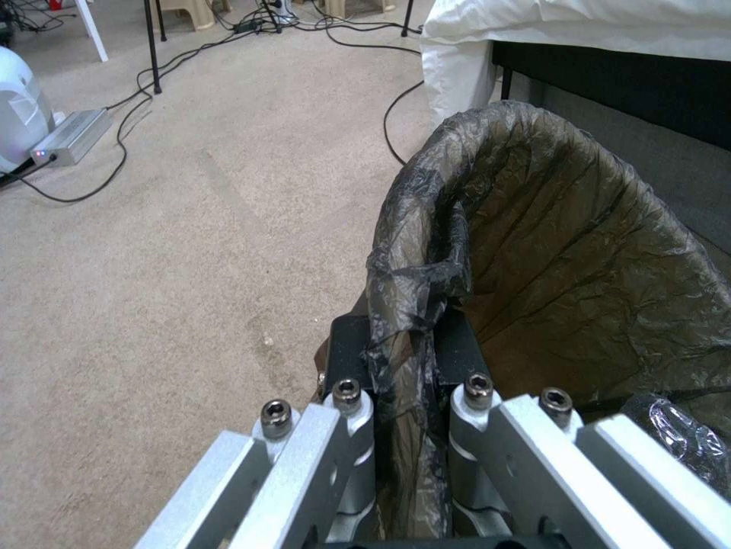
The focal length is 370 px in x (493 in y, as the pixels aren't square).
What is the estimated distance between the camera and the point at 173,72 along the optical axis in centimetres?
159.4

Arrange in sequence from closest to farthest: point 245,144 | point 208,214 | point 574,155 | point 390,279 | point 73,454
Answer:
point 390,279 < point 574,155 < point 73,454 < point 208,214 < point 245,144

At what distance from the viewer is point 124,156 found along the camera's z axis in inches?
46.05

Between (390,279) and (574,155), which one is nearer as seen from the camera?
(390,279)

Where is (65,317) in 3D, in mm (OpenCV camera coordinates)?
(-627, 61, 770)

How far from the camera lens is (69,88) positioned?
154.4cm

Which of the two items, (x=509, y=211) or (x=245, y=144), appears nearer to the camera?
(x=509, y=211)

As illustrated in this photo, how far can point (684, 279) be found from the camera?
0.570ft

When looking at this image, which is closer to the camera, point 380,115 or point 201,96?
point 380,115

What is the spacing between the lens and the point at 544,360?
0.22 meters

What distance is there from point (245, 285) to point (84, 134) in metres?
0.86

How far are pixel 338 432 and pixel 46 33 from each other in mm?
2804

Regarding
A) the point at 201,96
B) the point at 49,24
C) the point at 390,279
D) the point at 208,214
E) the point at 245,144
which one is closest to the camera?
the point at 390,279

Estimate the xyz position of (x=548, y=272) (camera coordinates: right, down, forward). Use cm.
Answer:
(10.2, -0.3, 20.4)

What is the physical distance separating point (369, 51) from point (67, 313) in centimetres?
130.8

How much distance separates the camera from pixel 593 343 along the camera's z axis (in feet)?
0.67

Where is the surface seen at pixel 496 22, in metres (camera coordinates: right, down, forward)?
(0.283, -0.412, 0.789)

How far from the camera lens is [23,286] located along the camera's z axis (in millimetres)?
835

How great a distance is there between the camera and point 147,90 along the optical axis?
58.25 inches

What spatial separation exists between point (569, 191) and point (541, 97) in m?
0.88

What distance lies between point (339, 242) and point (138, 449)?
0.49m

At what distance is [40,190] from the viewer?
3.538 ft

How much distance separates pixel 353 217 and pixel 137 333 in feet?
1.65
